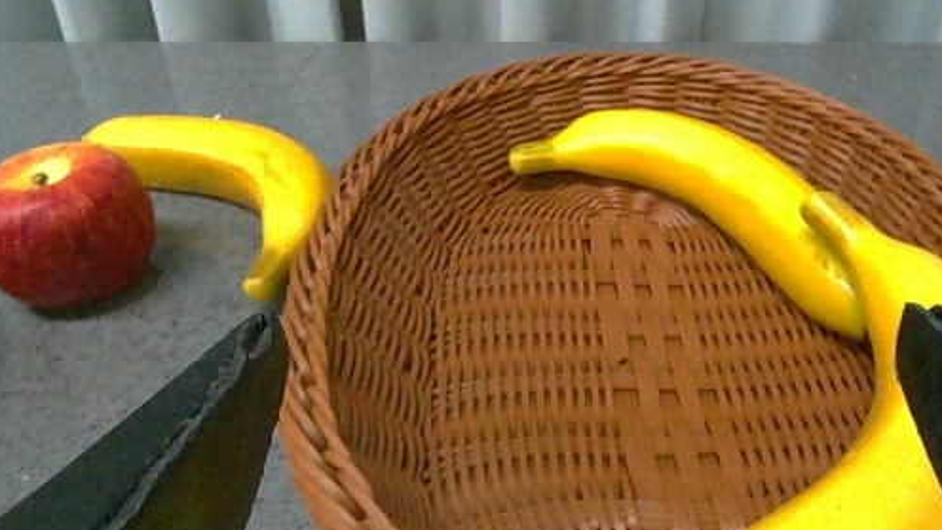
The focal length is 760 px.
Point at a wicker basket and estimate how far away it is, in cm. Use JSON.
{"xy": [555, 390], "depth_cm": 28.7}
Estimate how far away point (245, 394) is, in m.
0.086
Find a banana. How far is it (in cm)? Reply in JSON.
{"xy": [238, 162], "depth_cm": 39.1}
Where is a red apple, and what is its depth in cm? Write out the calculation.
Location: (57, 223)
Edge pixels: (24, 153), (98, 299)
Size in pixels = sqrt((98 - 24)^2 + (299 - 153)^2) = 164 px
Real size: about 7.2 cm
Distance from the camera = focal length * real size / size in pixels = 760 * 7.2 / 164 = 33.4 cm
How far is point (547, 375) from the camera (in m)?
0.294
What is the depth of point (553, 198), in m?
0.397
